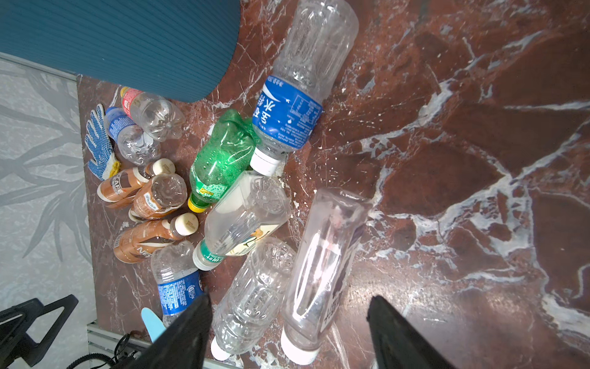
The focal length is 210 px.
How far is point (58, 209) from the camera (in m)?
0.60
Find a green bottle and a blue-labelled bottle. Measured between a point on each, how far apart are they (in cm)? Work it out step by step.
Green bottle: pixel (222, 160), depth: about 23.7 cm
Blue-labelled bottle: pixel (324, 28), depth: about 17.2 cm
Gap in the image plane: about 14.1 cm
Depth gap = 23.7 - 17.2 = 6.5 cm
Distance = sqrt(gap in the image plane^2 + depth gap^2) = sqrt(14.1^2 + 6.5^2) = 15.5 cm
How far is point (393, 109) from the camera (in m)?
0.20
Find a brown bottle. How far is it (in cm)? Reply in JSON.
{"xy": [152, 235], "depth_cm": 33.6}
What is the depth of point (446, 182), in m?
0.18
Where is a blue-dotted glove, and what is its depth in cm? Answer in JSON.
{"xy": [105, 167], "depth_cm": 51.4}
